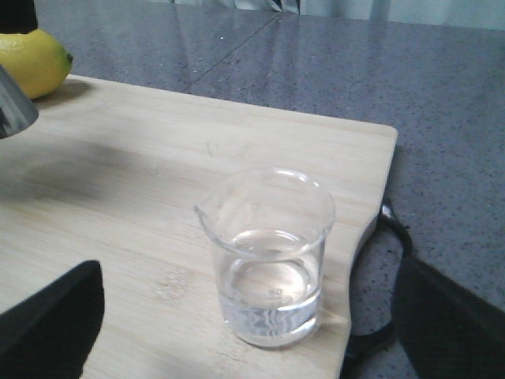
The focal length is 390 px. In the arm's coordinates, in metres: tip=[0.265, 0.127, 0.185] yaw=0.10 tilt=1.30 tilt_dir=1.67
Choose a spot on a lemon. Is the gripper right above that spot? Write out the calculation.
Lemon: pixel (34, 57)
Going straight down, the gripper lands at: (260, 375)
Offset right in the picture ~ -0.176 m
Offset up in the picture ~ 0.242 m
Picture right, in the arm's axes = (cos(yaw), sin(yaw)) = (cos(0.10), sin(0.10)) = (0.995, 0.100)
Picture up, in the arm's axes = (-sin(yaw), cos(yaw)) = (-0.100, 0.995)
Move = offset right * picture right + offset up * picture up = -0.176 * (0.995, 0.100) + 0.242 * (-0.100, 0.995) = (-0.199, 0.223) m
Target = tip + move = (0.265, 0.127) + (-0.199, 0.223) = (0.066, 0.350) m
Length of the move = sqrt((-0.199)**2 + 0.223**2) = 0.299 m
Lined up (within 0.02 m)? 0.299 >= 0.02, so no
